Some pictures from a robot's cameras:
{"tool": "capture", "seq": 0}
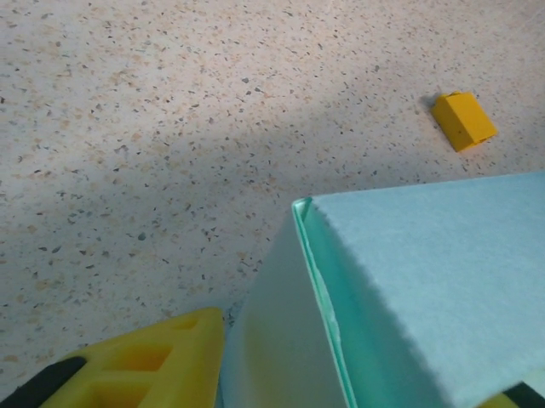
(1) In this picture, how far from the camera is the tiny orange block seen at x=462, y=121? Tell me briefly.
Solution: Somewhere near 23.1 centimetres.
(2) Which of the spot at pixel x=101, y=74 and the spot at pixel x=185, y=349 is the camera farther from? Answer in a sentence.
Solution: The spot at pixel x=101, y=74 is more distant.
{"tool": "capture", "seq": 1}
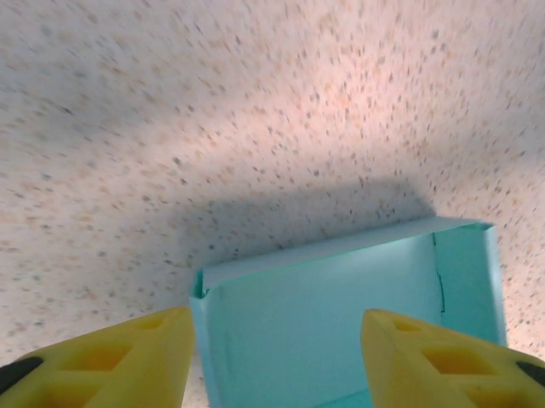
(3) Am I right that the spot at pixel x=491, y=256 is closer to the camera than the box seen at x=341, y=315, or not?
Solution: yes
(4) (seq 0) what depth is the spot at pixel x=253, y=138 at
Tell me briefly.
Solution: Depth: 18.3 centimetres.
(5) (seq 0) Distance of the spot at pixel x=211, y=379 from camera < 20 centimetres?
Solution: yes
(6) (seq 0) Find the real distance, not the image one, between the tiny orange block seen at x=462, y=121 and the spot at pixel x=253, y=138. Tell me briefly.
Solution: Best guess: 15.4 centimetres.
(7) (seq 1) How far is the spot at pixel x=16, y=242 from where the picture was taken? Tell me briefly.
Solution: Maybe 17.5 centimetres.
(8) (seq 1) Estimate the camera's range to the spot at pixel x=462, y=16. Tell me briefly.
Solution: Roughly 19.9 centimetres.
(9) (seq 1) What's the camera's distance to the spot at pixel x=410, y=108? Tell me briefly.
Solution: About 20.0 centimetres from the camera.
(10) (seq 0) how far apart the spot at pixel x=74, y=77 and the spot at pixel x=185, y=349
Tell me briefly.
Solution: Looks like 15.2 centimetres.
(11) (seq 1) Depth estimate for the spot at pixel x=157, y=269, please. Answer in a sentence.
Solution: I'd estimate 18.7 centimetres.
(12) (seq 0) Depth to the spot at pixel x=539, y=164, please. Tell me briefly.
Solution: Around 27.2 centimetres.
